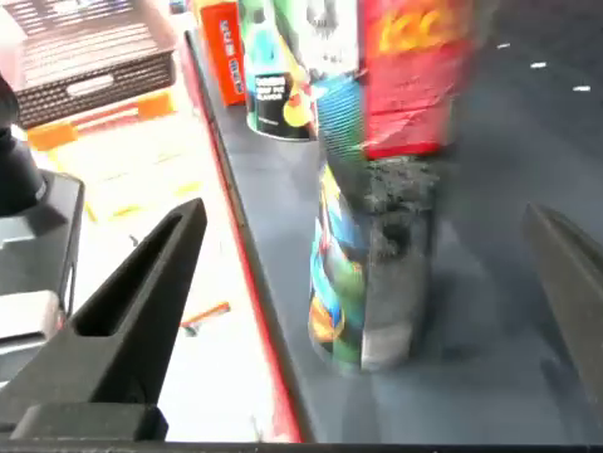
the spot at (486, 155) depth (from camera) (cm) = 37.8
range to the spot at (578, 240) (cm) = 9.6
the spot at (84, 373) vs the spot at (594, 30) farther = spot at (594, 30)
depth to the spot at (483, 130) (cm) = 40.8
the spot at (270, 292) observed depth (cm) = 28.4
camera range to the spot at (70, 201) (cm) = 50.7
